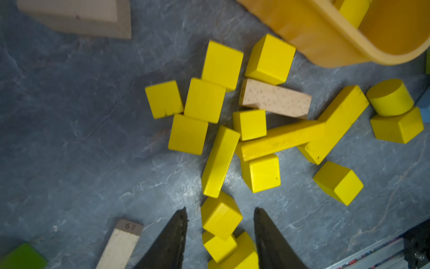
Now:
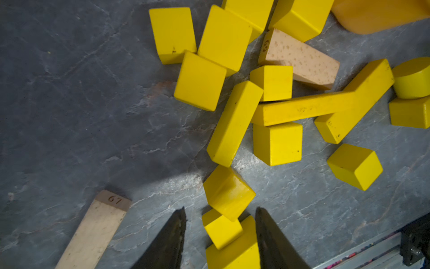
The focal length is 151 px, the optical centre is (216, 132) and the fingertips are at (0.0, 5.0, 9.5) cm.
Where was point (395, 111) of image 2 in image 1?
[376, 127]
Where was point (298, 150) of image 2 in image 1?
[277, 177]
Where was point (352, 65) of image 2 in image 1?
[327, 92]
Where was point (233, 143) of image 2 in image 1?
[219, 178]
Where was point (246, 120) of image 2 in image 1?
[227, 159]
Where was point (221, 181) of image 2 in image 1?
[213, 207]
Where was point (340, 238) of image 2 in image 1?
[336, 247]
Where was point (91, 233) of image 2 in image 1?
[114, 254]
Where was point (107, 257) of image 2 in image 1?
out of view
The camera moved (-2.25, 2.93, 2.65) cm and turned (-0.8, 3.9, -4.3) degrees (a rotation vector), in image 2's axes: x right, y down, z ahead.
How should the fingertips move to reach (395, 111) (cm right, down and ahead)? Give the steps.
Match in image 1: (376, 127)
Lens distortion: small
Corrected for the turn = (376, 127) rotated by (0.8, -3.9, 4.3) degrees = (356, 136)
Disparity in x = 356 − 395 = -39 px
Pixels from centre = 356 − 216 = 140 px
Depth = (focal length × move right − pixels from centre × move ahead) / disparity = (151 × (-2.25) − 140 × 2.65) / (-39) = (-339.75 − 371) / (-39) = -710.75 / (-39) = 18.2 cm
Right of the camera = (x − centre x) × depth / focal length = (395 − 216) × 18.2 / 151 = 21.6 cm
Down from the camera = (y − centre y) × depth / focal length = (111 − 132) × 18.2 / 151 = -2.5 cm
Offset = (right, down, depth) − fingertips = (21.6, -2.5, 18.2) − (0.0, 5.0, 9.5) = (21.6, -7.5, 8.7) cm
Would the fingertips close on that exact spot? no
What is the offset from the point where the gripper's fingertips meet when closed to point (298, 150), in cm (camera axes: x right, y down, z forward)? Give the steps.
Match in image 1: (277, 177)
Lens distortion: small
Corrected for the turn = (277, 177) rotated by (0.8, -3.9, 4.3) degrees = (262, 178)
Disparity in x = 262 − 298 = -36 px
Pixels from centre = 262 − 216 = 46 px
Depth = (focal length × move right − pixels from centre × move ahead) / disparity = (151 × (-2.25) − 46 × 2.65) / (-36) = (-339.75 − 121.9) / (-36) = -461.65 / (-36) = 12.8 cm
Right of the camera = (x − centre x) × depth / focal length = (298 − 216) × 12.8 / 151 = 7.0 cm
Down from the camera = (y − centre y) × depth / focal length = (150 − 132) × 12.8 / 151 = 1.5 cm
Offset = (right, down, depth) − fingertips = (7.0, 1.5, 12.8) − (0.0, 5.0, 9.5) = (7.0, -3.5, 3.3) cm
Would the fingertips close on that exact spot? no
